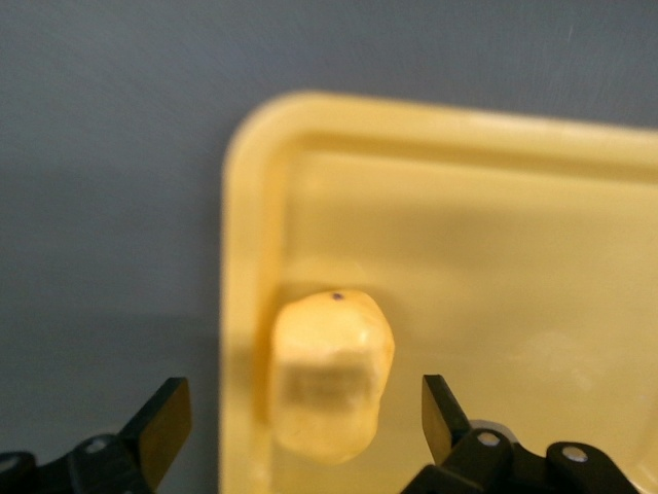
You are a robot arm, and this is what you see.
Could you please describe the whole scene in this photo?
A yellow tray with rounded corners rests on a dark grey surface, and a pale yellow, lumpy object that looks like a potato sits inside it near the left edge. Two dark gripper fingers reach in from the bottom of the view. The picture is somewhat blurry.
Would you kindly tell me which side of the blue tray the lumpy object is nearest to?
The tray is actually yellow, and the lumpy object is nearest to its left side.
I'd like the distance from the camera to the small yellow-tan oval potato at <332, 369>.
177mm
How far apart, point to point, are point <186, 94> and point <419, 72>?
111mm
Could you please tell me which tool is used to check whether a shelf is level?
A spirit level
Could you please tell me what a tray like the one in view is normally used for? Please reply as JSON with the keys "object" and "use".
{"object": "tray", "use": "holding and carrying items"}
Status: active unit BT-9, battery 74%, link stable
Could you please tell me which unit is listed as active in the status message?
The active unit is BT-9.
